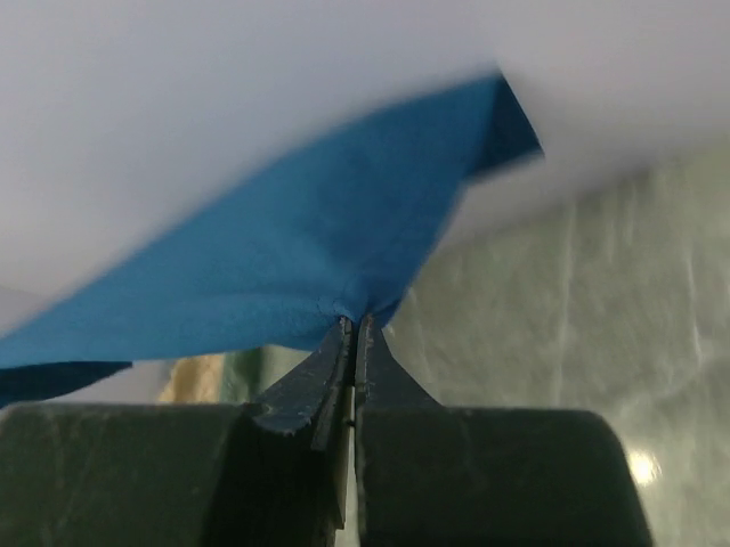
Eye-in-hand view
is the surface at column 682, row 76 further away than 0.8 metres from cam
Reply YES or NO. NO
